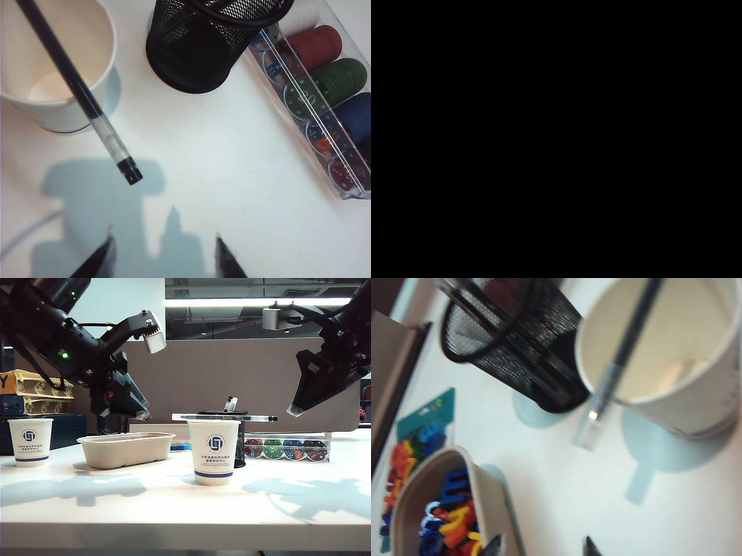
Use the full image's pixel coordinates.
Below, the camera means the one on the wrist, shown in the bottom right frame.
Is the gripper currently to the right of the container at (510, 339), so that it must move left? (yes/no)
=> Yes.
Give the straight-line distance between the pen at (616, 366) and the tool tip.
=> Approximately 73 millimetres.
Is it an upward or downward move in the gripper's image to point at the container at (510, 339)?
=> Up.
